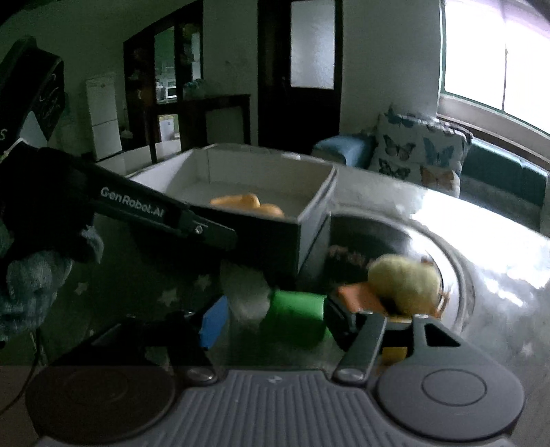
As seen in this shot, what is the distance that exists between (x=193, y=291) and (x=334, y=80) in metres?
2.157

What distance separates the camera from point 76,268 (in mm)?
280

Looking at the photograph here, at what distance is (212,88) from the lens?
2.486 metres

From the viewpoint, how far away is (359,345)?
69 mm

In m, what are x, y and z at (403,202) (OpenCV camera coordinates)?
(0.253, -0.069, 0.449)

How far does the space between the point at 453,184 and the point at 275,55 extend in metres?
2.011

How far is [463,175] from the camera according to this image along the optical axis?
1.355m

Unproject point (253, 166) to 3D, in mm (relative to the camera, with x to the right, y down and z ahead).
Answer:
(-34, -124, 436)

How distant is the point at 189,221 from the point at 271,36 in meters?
2.635

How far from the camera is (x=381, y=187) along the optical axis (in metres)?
0.502

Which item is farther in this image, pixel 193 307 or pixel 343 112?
pixel 343 112

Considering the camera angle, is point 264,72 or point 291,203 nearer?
point 291,203

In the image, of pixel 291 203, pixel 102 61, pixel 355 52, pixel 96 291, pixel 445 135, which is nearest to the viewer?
pixel 96 291

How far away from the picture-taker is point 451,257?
12.04 inches

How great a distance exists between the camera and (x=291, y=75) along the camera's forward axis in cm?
222.7

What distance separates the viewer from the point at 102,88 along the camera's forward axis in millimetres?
2783

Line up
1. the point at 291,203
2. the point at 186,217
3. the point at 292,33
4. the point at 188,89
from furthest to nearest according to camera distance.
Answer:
the point at 188,89 → the point at 292,33 → the point at 291,203 → the point at 186,217

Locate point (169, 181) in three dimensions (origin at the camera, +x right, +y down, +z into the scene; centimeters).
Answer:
(-18.5, -10.2, 42.6)

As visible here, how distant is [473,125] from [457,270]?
2.260 metres

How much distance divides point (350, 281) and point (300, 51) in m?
2.604

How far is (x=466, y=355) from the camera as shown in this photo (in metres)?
0.051

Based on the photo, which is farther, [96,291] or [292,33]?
[292,33]

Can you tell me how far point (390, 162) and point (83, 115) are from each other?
4478mm
